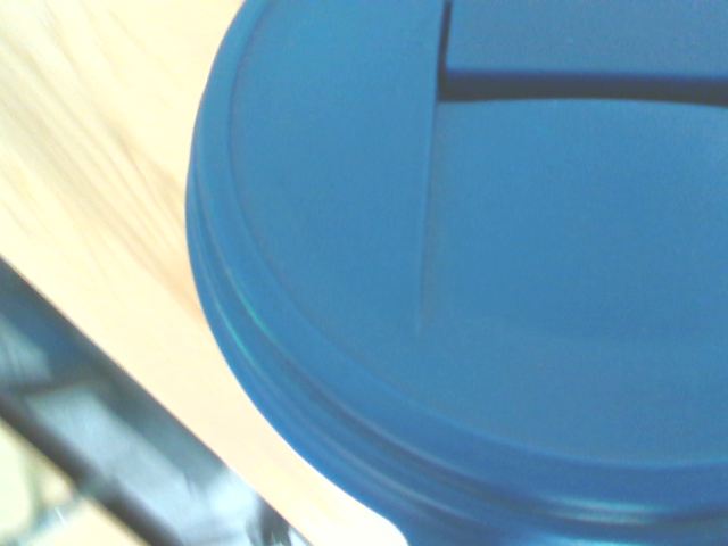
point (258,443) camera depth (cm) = 41.2
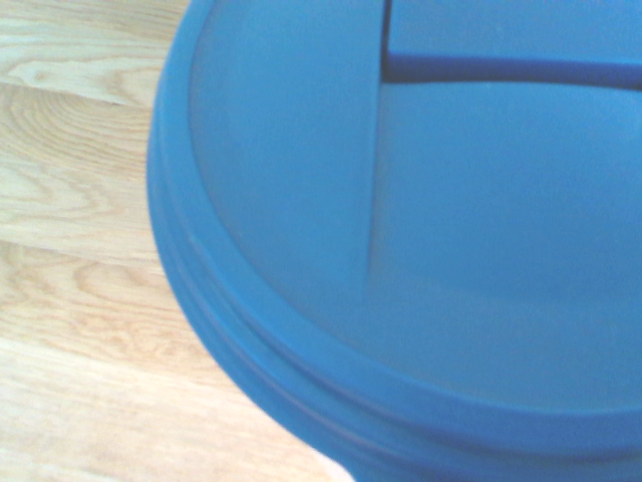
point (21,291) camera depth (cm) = 32.2
